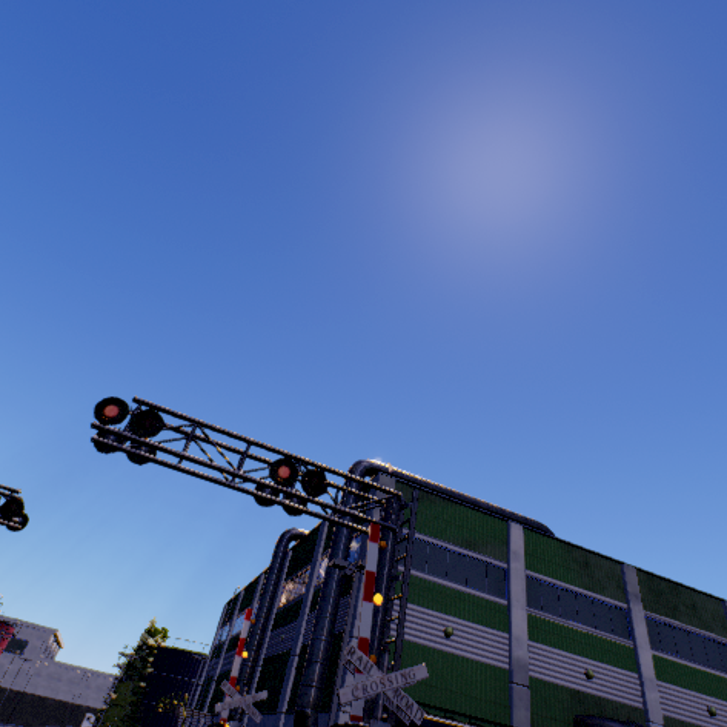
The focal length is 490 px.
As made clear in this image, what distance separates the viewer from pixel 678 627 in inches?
1129

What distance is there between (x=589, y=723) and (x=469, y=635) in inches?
252

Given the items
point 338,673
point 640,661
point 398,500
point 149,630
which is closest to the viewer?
point 398,500

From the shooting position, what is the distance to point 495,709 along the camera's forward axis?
876 inches

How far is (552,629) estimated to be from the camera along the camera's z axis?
83.3 ft

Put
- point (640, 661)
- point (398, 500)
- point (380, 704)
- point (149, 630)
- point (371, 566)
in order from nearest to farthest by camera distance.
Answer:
1. point (380, 704)
2. point (371, 566)
3. point (398, 500)
4. point (640, 661)
5. point (149, 630)

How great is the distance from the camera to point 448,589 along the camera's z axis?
24.3 metres

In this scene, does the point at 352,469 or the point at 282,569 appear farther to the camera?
the point at 282,569

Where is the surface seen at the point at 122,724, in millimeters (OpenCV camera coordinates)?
(-28622, 43267, 61731)

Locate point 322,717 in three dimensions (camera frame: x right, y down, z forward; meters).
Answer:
(-1.69, 14.92, 21.51)

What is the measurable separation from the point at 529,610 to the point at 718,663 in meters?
13.2

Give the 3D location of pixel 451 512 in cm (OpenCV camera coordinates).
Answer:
(472, 808, 2659)

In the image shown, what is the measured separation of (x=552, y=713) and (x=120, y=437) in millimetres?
23345

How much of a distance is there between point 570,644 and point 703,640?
10.2 metres

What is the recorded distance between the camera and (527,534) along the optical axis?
91.4 ft

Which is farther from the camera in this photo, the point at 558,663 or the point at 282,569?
the point at 282,569

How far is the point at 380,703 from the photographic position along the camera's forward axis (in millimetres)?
9824

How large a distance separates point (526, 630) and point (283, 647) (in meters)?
14.5

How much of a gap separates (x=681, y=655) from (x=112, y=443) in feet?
105

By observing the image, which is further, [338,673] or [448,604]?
[448,604]

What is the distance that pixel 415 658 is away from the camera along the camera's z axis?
22.0 meters

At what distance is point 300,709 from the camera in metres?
20.2

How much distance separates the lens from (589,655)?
2545cm
